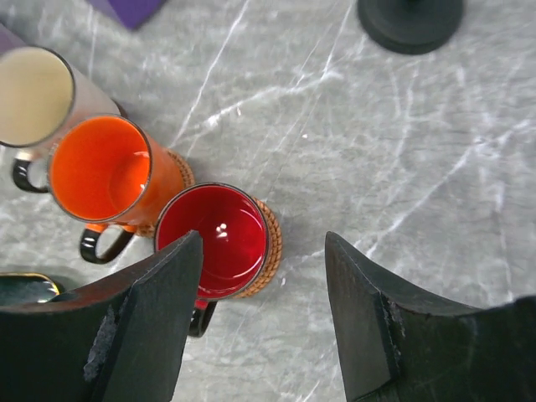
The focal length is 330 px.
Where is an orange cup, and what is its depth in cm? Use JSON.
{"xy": [112, 176], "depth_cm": 33.7}
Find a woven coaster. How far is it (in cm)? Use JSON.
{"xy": [146, 230], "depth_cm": 33.4}
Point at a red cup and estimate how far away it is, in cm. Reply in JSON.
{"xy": [228, 218], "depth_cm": 32.4}
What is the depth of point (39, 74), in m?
0.292
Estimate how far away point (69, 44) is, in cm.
38.3
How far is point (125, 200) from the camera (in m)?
0.335
